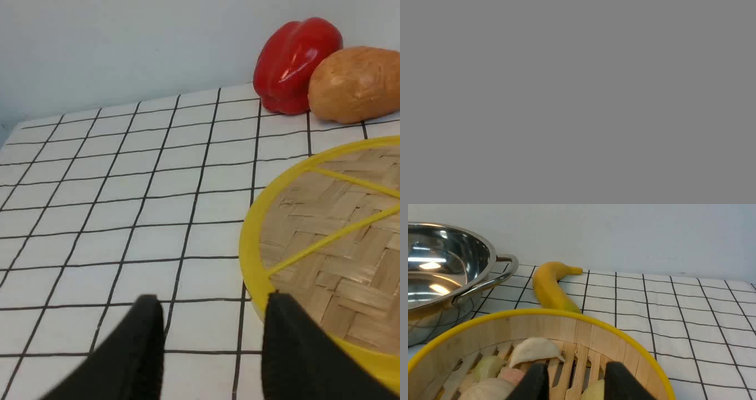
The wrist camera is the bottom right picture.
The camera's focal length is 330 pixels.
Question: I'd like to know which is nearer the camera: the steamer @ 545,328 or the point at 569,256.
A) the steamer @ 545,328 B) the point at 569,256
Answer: A

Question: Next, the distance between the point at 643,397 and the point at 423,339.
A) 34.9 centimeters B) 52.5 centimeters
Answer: A

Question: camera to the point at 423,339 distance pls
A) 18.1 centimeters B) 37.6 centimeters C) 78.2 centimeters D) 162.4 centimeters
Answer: B

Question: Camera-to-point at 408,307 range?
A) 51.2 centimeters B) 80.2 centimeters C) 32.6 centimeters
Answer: C

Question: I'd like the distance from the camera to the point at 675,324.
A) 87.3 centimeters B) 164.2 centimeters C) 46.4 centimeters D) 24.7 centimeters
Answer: C

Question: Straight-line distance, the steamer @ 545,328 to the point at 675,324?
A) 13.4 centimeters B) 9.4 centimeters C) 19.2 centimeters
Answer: C

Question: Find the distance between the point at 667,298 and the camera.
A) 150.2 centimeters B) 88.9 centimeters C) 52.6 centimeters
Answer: C

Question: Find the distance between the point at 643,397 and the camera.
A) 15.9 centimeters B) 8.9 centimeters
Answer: B

